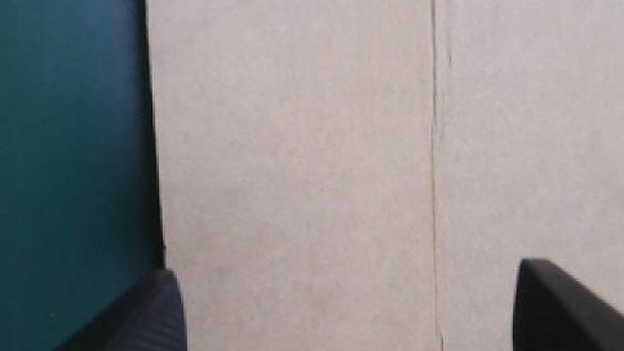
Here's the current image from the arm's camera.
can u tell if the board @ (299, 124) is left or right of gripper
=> Left
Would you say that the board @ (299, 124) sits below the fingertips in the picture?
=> No
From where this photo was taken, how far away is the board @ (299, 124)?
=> Approximately 0.221 m
